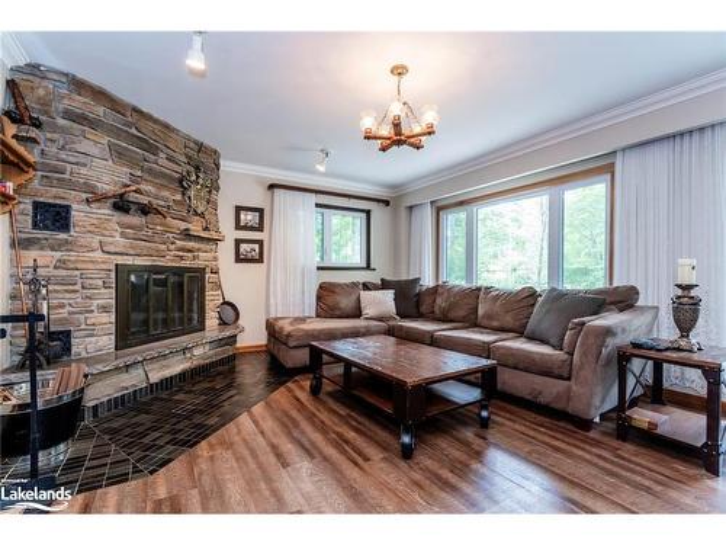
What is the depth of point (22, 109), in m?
2.14
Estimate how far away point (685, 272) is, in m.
1.98
